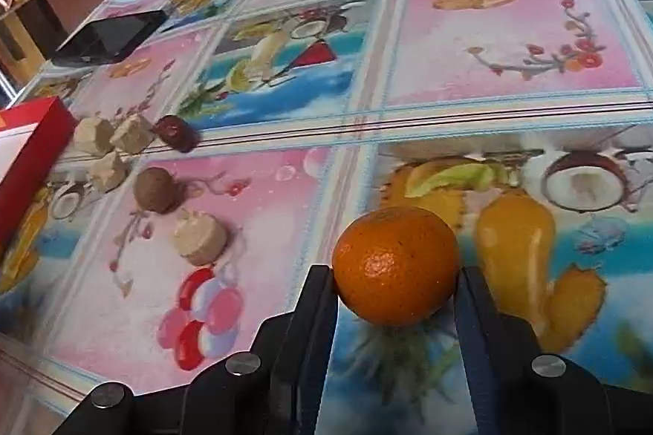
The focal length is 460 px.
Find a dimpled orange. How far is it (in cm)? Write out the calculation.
Position in the image: (395, 263)
Edge pixels: (332, 266), (459, 266)
Size in pixels = 459 - 332 = 127 px
Actual size: about 3.3 cm
Distance from the camera = focal length * actual size / size in pixels = 460 * 3.3 / 127 = 12.0 cm
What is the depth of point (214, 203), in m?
0.202
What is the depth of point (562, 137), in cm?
17.8
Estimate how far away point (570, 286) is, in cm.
13.5
